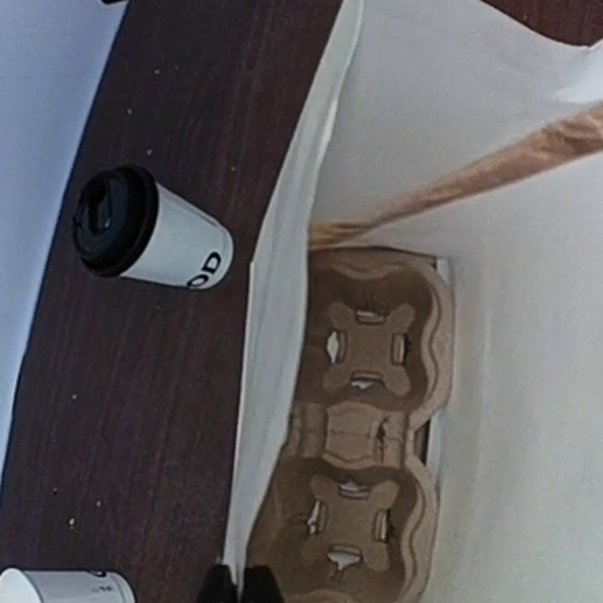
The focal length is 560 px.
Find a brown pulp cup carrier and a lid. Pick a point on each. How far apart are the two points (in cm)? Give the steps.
Brown pulp cup carrier: pixel (359, 434), depth ≈ 29.7 cm
Lid: pixel (116, 221), depth ≈ 38.9 cm
Gap across the image ≈ 20.2 cm
Depth gap = 38.9 - 29.7 = 9.2 cm
Distance = sqrt(gap across the image^2 + depth gap^2) = sqrt(20.2^2 + 9.2^2) = 22.2 cm
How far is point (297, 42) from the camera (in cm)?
48.2
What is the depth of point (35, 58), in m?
0.665
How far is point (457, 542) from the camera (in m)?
0.282
